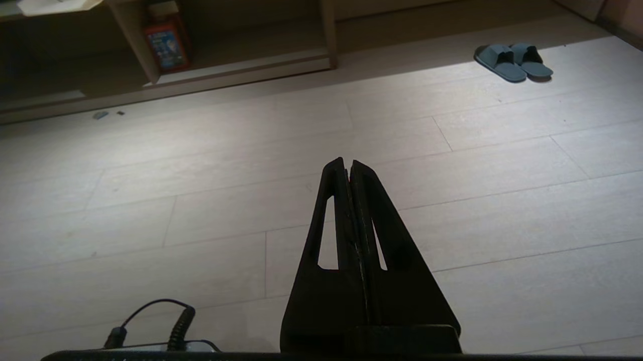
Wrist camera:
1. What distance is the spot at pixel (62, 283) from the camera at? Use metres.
I'd say 0.870 metres.
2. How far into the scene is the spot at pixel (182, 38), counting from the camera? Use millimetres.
Close to 1476 millimetres.
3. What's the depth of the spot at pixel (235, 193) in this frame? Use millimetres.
Maybe 1020 millimetres.
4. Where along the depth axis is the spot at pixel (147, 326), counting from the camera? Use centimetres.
Close to 75.7 centimetres.
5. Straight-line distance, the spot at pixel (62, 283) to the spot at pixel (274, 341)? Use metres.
Straight line: 0.630 metres.
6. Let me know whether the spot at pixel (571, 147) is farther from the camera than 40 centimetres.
yes
